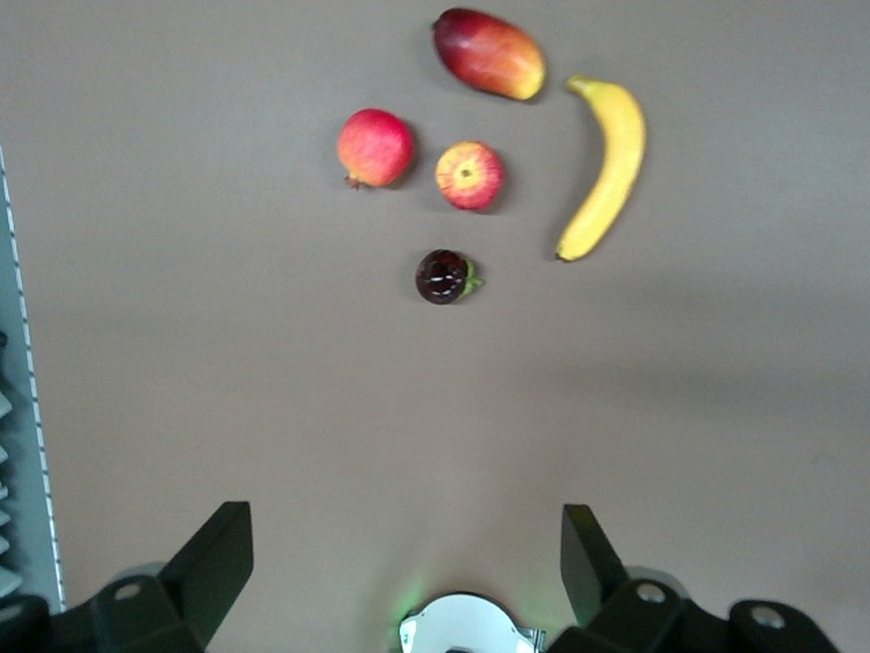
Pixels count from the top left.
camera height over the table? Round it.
about 62 cm
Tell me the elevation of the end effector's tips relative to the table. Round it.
about 48 cm
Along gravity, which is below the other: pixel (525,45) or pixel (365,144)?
pixel (525,45)
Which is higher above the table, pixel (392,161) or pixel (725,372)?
pixel (392,161)
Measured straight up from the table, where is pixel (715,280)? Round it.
about 0 cm
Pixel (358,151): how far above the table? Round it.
about 7 cm
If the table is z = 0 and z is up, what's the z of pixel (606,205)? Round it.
about 4 cm
